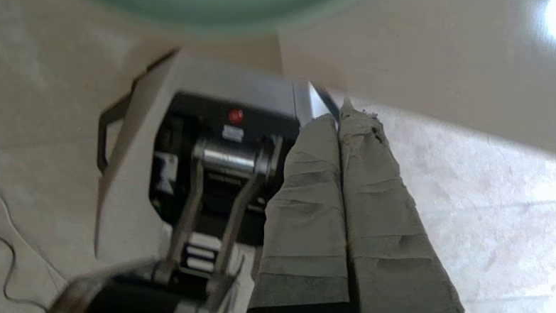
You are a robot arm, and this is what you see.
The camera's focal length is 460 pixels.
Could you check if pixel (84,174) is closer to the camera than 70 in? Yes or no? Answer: yes
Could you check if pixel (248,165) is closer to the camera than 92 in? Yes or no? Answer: yes
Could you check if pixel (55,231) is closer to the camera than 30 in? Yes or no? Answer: no
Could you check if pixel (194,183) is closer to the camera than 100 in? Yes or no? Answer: yes
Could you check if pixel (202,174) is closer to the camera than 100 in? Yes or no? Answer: yes
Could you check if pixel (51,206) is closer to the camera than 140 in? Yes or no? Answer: yes
